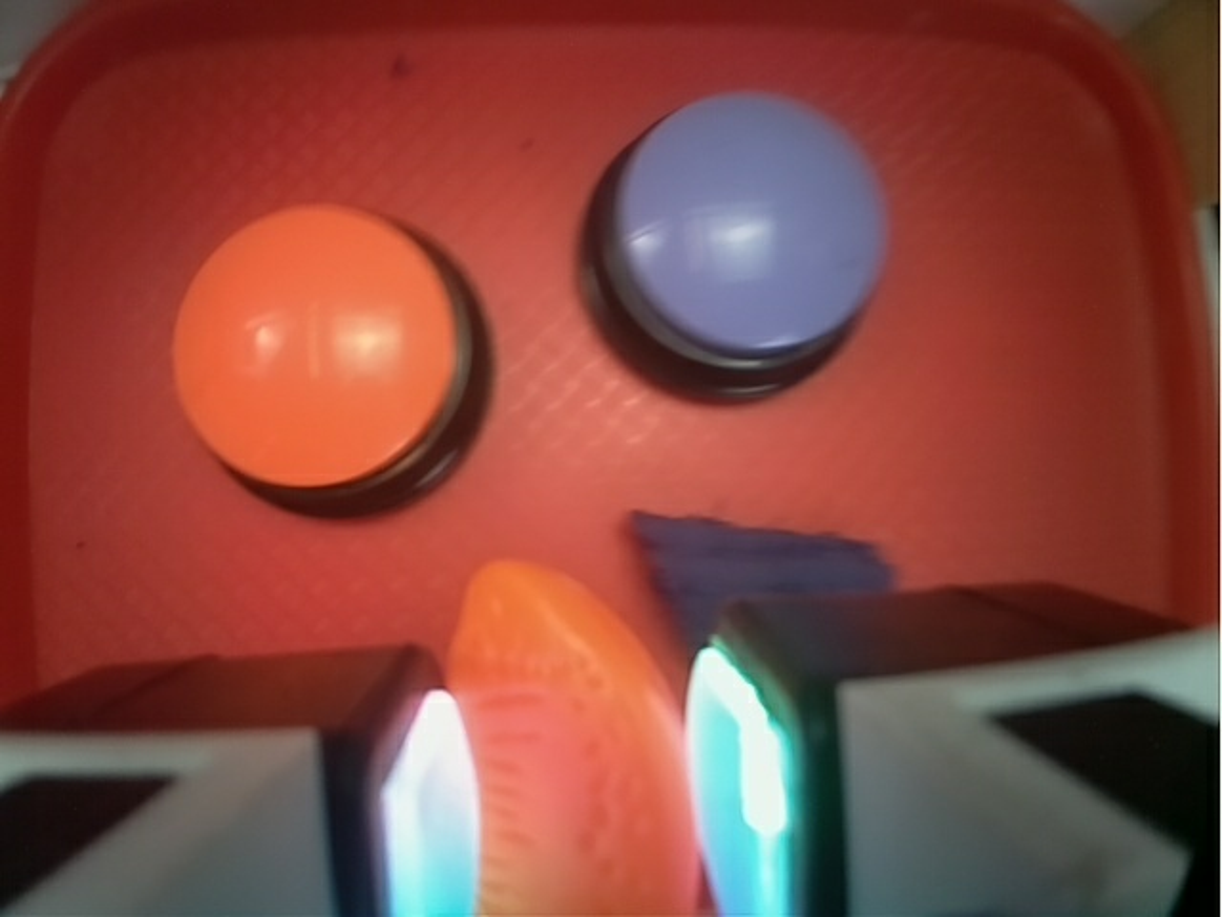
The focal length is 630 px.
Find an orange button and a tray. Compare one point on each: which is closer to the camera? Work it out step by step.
Orange button: pixel (316, 335), depth: about 15.1 cm
Tray: pixel (1012, 425), depth: about 19.8 cm
Compare the depths: 15.1 < 19.8
Closer: orange button
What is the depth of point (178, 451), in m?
0.182
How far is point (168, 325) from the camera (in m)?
0.184
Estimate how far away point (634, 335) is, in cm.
17.6
